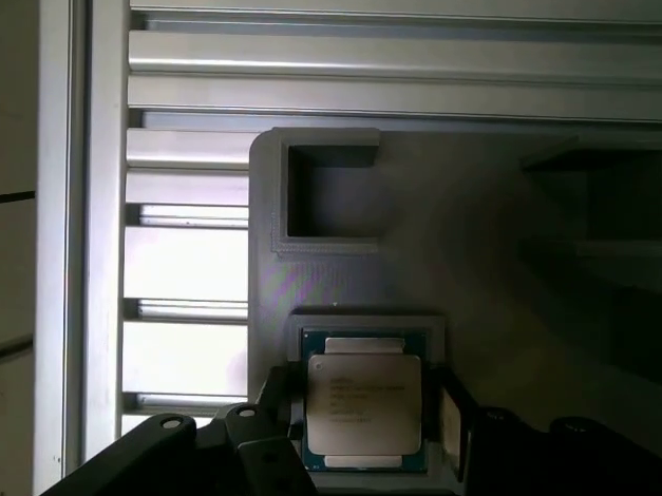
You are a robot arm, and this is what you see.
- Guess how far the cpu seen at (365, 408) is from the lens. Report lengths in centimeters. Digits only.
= 15.2
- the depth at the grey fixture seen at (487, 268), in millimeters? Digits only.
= 165
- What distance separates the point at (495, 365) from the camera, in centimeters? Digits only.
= 16.6
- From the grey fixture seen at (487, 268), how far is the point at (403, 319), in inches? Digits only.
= 1.6
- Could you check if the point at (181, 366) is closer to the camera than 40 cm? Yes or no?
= Yes.
